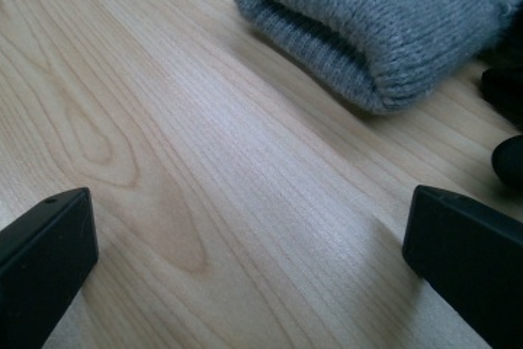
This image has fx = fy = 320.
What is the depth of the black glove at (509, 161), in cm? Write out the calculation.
Actual size ≈ 1.4 cm
Endpoints: (509, 138), (509, 185)
Size in the image = 185 − 138 = 47 px
Depth = focal length × actual size ÷ size in the image = 320 × 1.4 ÷ 47 = 9.5 cm
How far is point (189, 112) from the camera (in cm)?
12.0
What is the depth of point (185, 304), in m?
0.089
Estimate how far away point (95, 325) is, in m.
0.086
